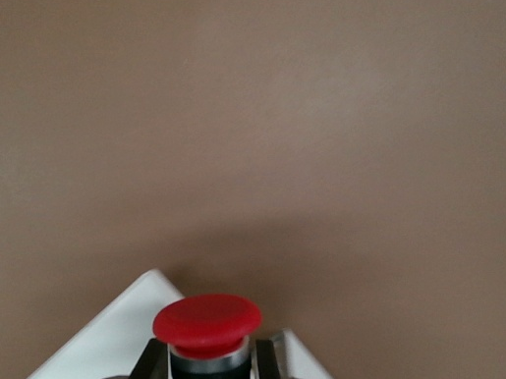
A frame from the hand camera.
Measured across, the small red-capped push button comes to 0.038 m.
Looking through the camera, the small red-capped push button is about 0.131 m away.
